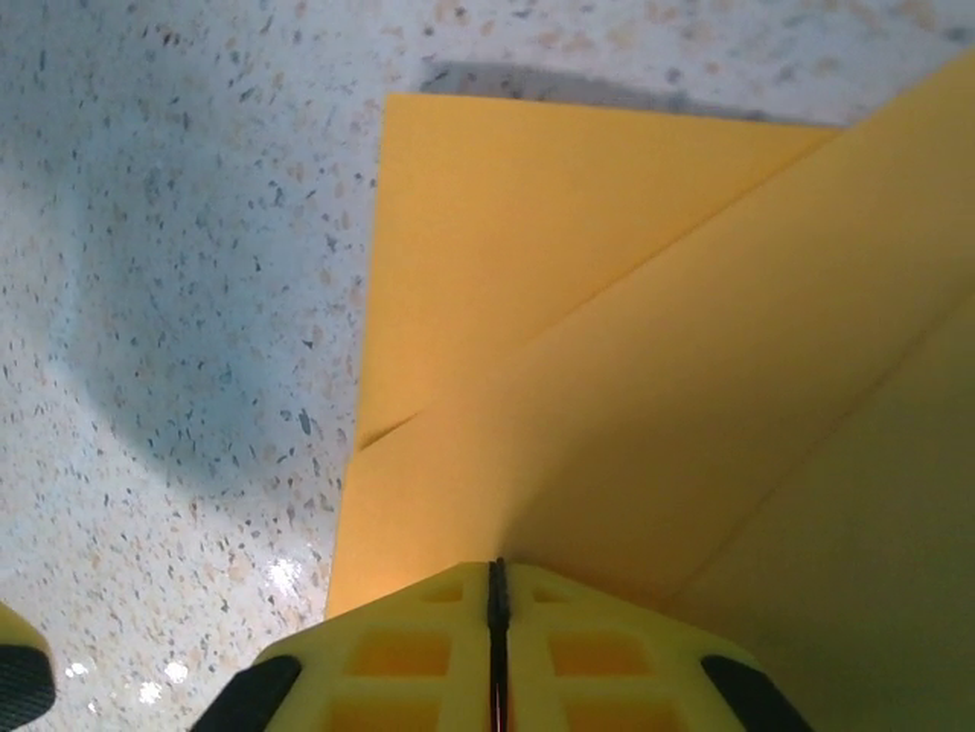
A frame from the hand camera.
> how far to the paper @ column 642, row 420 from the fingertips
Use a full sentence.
The distance from the fingertips to the paper @ column 642, row 420 is 3.7 centimetres.
